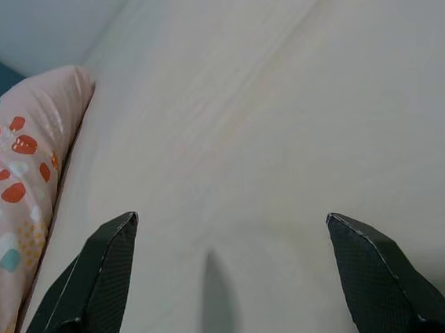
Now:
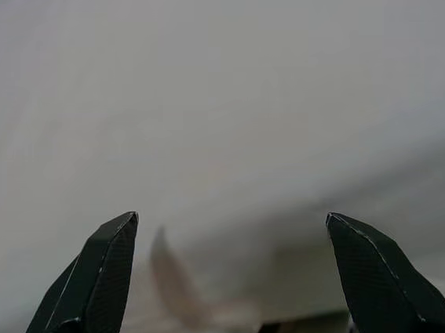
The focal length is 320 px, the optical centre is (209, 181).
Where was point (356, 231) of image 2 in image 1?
on the gripper
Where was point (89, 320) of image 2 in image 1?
on the gripper
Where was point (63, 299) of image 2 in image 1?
on the gripper
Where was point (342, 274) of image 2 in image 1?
on the gripper
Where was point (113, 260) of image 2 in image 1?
on the gripper
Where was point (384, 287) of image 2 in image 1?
on the gripper
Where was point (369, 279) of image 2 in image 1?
on the gripper
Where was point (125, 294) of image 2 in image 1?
on the gripper
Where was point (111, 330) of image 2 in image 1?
on the gripper
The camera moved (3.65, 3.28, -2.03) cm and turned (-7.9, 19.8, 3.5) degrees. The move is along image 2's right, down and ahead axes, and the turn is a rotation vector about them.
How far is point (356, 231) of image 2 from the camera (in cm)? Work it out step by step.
Same point in image 1: it moves with the camera, so can't triangulate
Depth by eye: about 9.2 cm
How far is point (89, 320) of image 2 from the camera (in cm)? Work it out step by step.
Same point in image 1: it moves with the camera, so can't triangulate
Depth by eye: about 6.7 cm
